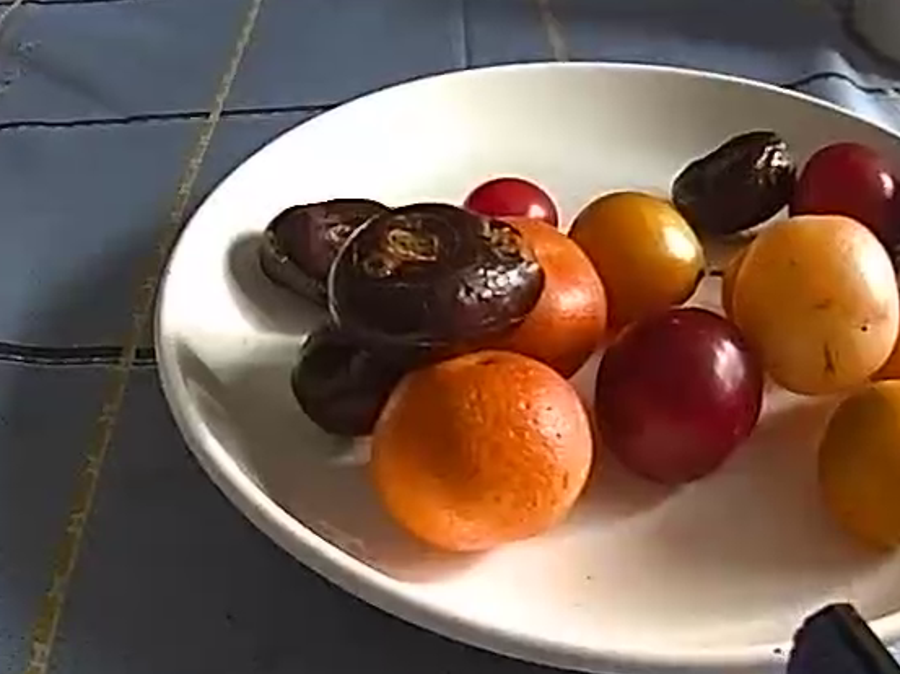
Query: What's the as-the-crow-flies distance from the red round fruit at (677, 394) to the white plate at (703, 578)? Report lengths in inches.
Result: 1.6 in
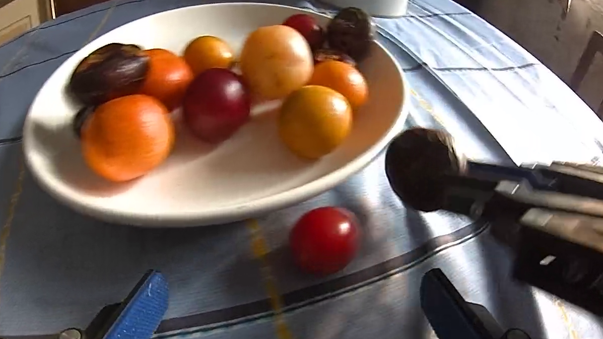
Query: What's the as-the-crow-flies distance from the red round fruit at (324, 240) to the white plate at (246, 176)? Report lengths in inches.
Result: 2.2 in
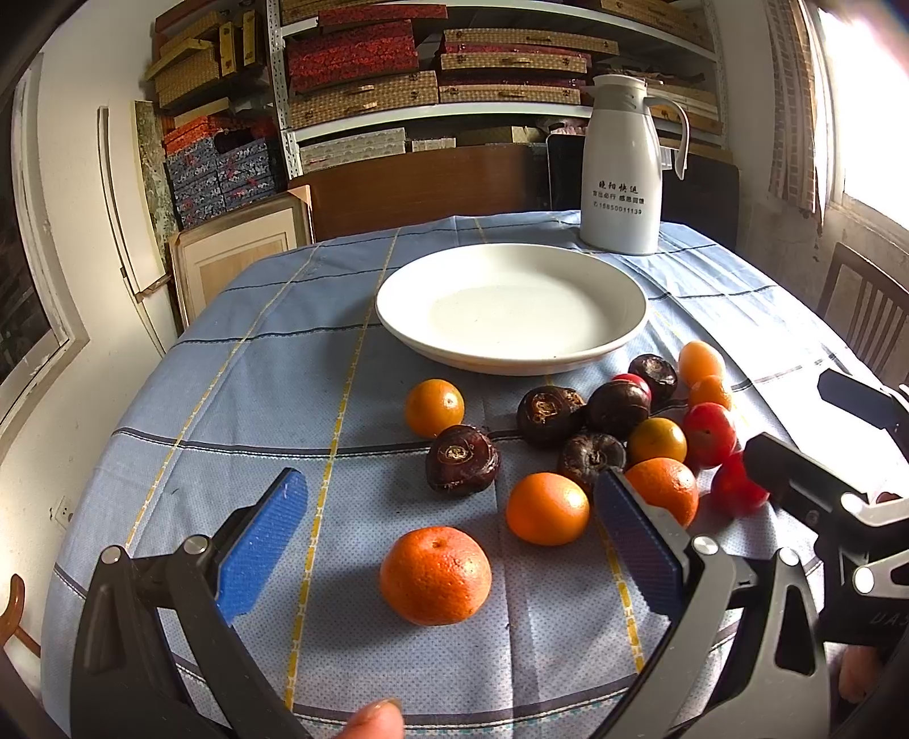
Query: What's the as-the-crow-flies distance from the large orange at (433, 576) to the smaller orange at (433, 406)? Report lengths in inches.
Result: 4.2 in
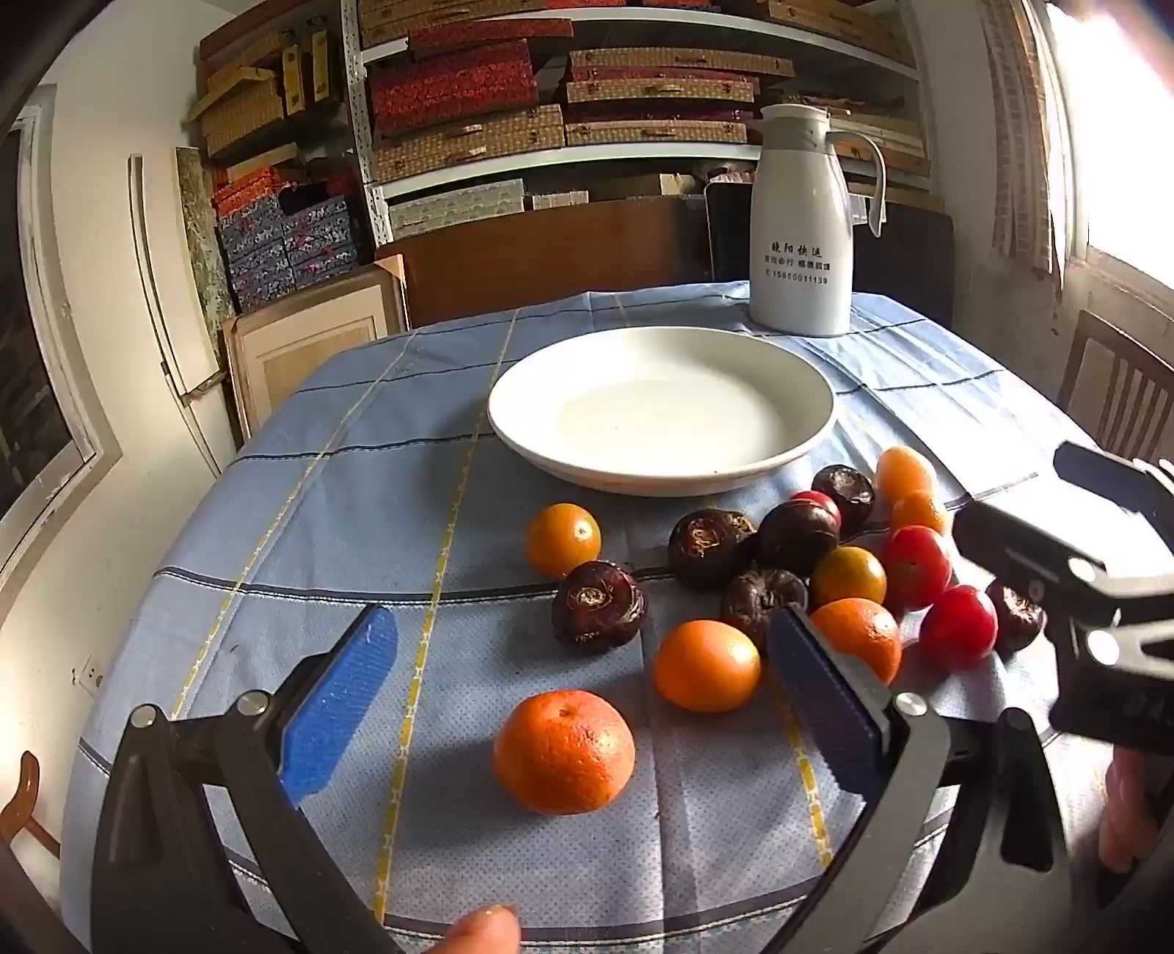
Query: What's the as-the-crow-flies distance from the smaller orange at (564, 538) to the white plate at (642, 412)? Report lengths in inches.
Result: 6.7 in
